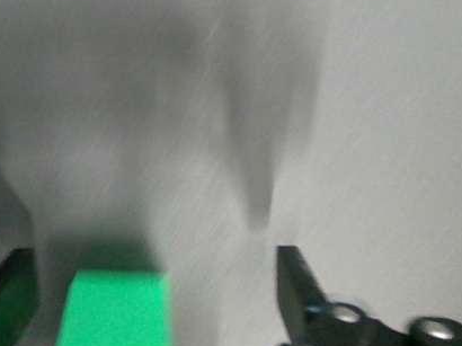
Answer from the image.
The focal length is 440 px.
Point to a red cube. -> not found
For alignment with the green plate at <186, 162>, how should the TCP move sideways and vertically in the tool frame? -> not visible
